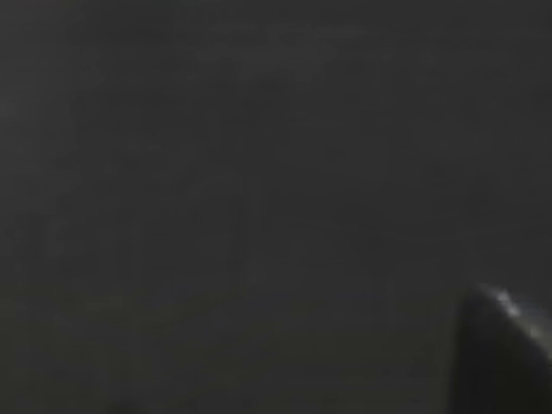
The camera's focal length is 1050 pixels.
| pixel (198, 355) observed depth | 0.316 m |
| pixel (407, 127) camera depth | 0.373 m |
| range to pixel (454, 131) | 0.375 m |
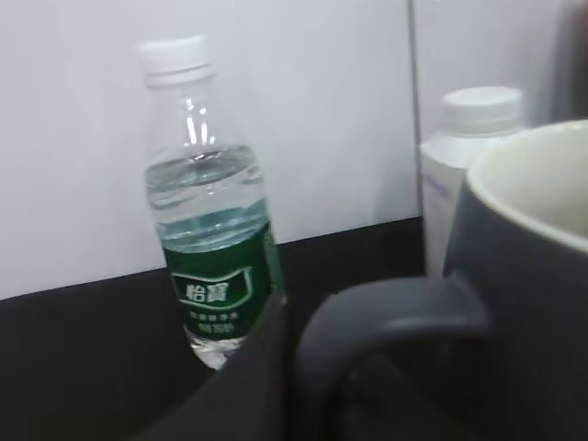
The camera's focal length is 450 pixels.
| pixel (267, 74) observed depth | 0.326 m |
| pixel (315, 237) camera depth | 0.374 m |
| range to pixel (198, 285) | 0.223 m |
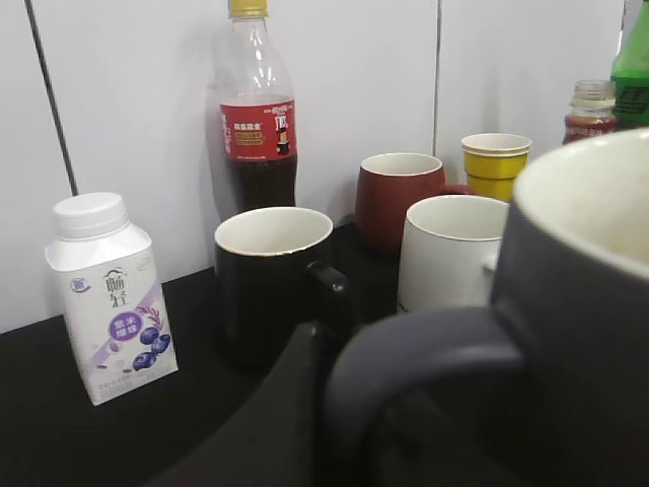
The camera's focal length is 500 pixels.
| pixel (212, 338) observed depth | 0.365 m |
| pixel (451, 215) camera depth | 0.381 m |
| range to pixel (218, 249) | 0.322 m |
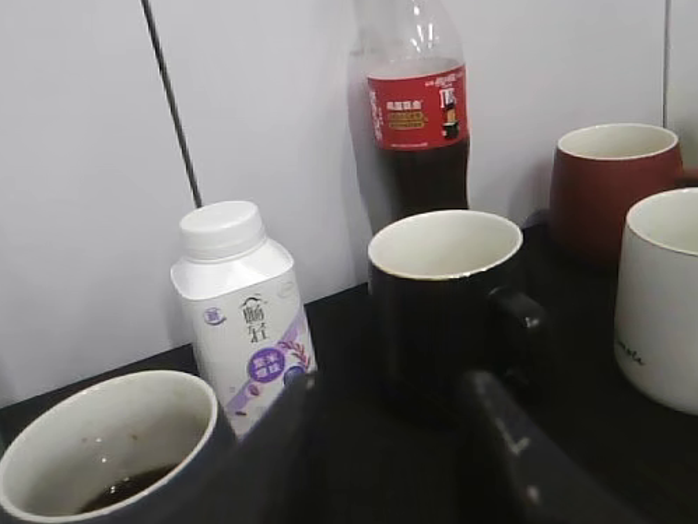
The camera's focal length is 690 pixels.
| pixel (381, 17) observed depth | 0.430 m |
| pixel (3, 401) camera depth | 0.438 m |
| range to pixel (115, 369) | 0.461 m |
